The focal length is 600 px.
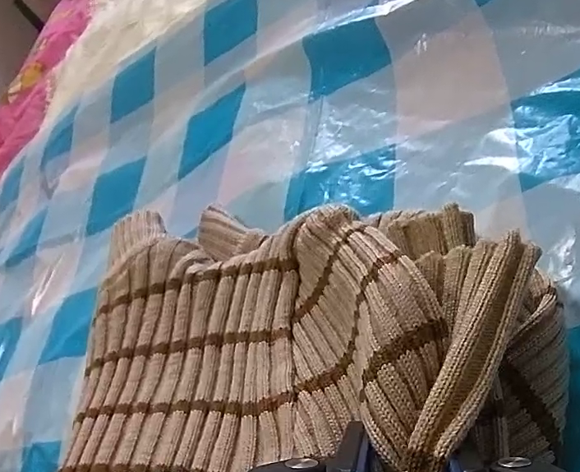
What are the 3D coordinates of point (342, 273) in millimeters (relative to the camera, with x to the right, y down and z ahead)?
(14, 10, 160)

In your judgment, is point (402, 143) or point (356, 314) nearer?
point (356, 314)

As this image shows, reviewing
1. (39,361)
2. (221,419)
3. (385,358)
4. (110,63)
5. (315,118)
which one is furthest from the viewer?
(110,63)

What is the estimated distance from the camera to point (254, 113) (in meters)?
0.376

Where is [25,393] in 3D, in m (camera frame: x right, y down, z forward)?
(-0.190, 0.105, 0.395)

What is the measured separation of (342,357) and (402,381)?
2.3 cm

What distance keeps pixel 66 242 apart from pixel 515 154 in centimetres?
37.0

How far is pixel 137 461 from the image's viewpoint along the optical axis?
0.170 meters

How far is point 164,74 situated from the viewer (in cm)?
50.2

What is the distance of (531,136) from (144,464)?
0.606 feet

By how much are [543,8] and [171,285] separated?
198 millimetres

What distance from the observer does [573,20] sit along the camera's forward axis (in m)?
0.235

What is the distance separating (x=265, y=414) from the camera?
0.156 m

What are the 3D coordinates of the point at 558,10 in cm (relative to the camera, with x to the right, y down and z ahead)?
(11.5, -10.4, 24.2)

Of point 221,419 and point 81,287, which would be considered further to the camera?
point 81,287

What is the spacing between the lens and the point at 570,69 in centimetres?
22.9

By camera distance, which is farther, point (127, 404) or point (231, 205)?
point (231, 205)

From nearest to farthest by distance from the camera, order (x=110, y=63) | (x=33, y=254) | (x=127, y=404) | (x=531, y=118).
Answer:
(x=127, y=404), (x=531, y=118), (x=33, y=254), (x=110, y=63)

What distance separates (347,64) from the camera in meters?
0.336

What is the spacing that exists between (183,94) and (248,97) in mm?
100

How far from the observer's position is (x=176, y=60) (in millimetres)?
500

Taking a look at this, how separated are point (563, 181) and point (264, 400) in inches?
5.18

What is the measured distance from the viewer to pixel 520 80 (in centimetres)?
24.7
